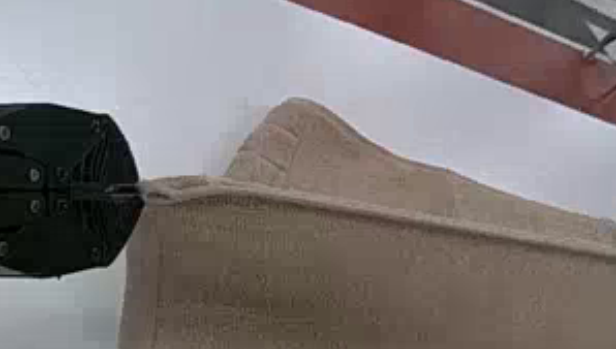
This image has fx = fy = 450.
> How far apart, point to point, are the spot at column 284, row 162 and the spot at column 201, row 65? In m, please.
about 0.118m
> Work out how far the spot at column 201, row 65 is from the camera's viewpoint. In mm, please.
about 377mm
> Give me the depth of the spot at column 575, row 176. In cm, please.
about 49.5cm
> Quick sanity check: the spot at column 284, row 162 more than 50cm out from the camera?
no
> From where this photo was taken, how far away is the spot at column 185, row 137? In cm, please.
about 32.3cm
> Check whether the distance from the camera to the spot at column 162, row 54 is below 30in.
yes
